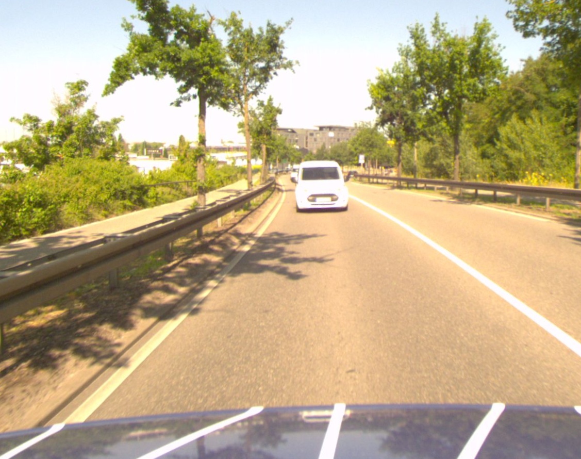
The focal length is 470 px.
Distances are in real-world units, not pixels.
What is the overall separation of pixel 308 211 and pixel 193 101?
21.7ft

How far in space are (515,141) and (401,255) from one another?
28.6 metres

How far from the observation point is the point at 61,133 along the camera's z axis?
1883 centimetres

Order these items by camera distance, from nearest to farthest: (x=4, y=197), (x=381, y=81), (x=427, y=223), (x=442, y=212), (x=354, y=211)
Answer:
1. (x=4, y=197)
2. (x=427, y=223)
3. (x=442, y=212)
4. (x=354, y=211)
5. (x=381, y=81)

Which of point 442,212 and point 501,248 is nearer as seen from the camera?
point 501,248

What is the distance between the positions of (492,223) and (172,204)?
13.1m

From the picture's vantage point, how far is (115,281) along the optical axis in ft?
17.3

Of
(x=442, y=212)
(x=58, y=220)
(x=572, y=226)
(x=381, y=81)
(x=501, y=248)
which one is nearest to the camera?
(x=501, y=248)

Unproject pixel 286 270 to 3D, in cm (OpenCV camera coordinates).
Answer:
(0, 64, 785)

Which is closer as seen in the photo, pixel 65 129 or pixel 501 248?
pixel 501 248

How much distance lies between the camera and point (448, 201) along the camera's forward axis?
20.3 m

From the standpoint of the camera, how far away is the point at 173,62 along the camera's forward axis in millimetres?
11384

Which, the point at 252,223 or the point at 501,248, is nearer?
the point at 501,248

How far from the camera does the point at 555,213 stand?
13.7 m

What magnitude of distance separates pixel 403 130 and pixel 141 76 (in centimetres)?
2619

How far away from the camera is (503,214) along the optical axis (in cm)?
1432

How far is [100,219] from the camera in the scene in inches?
543

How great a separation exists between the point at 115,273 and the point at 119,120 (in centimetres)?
1666

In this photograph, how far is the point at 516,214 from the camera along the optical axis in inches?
547

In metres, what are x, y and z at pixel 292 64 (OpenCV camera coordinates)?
(0.18, -8.76, 24.10)

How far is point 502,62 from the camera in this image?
68.4 ft

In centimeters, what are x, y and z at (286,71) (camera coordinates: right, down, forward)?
(-10, -831, 2400)

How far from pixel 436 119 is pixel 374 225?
13.0 metres
